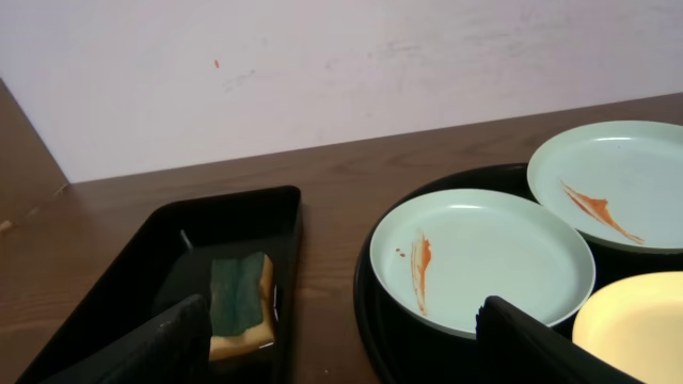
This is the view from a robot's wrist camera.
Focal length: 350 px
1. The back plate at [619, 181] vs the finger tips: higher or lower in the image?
higher
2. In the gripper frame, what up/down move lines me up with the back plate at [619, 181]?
down 7.5 cm
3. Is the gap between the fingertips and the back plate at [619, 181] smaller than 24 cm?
no
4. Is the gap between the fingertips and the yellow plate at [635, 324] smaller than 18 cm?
no
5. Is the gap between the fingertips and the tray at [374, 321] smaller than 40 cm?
yes
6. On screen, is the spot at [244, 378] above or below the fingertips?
below
